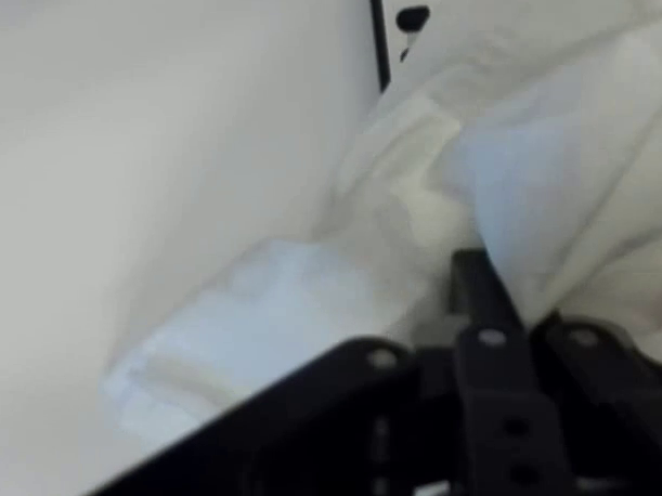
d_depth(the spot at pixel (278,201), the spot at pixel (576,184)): 7.2 cm
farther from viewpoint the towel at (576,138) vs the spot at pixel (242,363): the spot at pixel (242,363)
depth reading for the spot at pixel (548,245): 14.2 cm
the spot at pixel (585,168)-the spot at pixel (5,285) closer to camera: the spot at pixel (585,168)
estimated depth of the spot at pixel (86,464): 24.2 cm
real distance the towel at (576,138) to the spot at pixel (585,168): 0.6 cm
